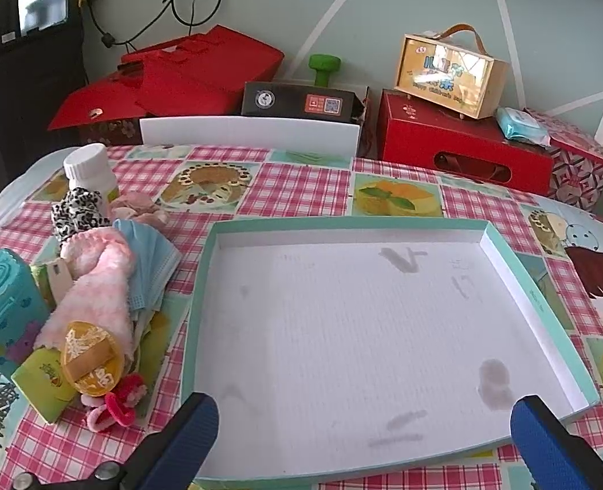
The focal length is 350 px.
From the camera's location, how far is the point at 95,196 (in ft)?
1.010

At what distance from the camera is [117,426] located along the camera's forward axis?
203 millimetres

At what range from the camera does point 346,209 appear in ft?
1.332

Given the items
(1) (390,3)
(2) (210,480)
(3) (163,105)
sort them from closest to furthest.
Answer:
(2) (210,480) < (3) (163,105) < (1) (390,3)

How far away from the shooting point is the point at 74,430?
0.196 metres

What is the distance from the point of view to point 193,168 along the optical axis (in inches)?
18.97

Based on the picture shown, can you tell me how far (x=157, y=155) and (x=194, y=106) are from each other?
0.120 meters

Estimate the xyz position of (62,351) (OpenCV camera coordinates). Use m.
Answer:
(-0.170, 0.064, 0.195)

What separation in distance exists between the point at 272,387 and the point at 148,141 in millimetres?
561

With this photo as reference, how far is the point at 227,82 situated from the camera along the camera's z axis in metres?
0.565

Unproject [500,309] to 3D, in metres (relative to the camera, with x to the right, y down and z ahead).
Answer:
(0.184, 0.056, 0.285)

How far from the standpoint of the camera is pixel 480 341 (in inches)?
10.08

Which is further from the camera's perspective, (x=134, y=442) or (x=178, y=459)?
(x=134, y=442)

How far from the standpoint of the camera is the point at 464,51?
1.786 ft

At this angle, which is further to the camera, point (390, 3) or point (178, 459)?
point (390, 3)

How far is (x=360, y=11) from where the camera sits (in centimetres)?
67.3

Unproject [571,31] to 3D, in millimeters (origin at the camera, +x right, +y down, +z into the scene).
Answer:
(596, -551, 541)

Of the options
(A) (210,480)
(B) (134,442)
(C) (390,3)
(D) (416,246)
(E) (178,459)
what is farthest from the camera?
(C) (390,3)

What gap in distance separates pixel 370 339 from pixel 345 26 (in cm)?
73.4

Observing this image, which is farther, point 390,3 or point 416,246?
point 390,3

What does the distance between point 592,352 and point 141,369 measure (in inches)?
15.93

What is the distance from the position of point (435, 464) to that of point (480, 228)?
0.261 meters

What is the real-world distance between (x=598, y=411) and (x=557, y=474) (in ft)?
0.798
